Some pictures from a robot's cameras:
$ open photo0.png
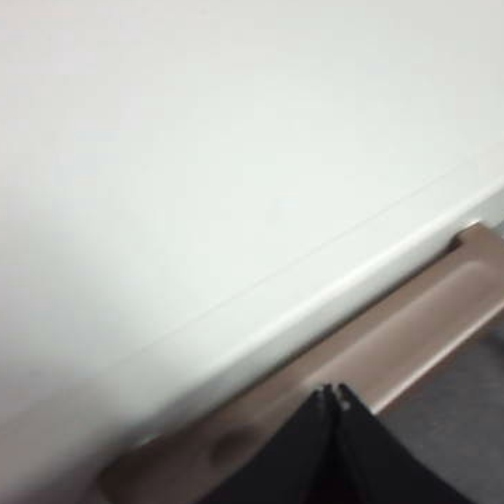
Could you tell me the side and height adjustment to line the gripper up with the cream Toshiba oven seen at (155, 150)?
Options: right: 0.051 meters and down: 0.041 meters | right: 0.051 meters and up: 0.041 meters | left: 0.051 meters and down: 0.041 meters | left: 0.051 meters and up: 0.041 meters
left: 0.051 meters and up: 0.041 meters
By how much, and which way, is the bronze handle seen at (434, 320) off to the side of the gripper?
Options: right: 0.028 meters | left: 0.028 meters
right: 0.028 meters
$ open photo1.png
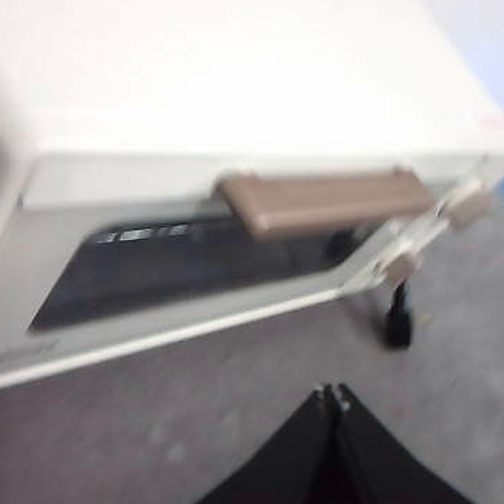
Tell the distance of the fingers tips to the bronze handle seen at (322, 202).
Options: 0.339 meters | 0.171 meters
0.171 meters
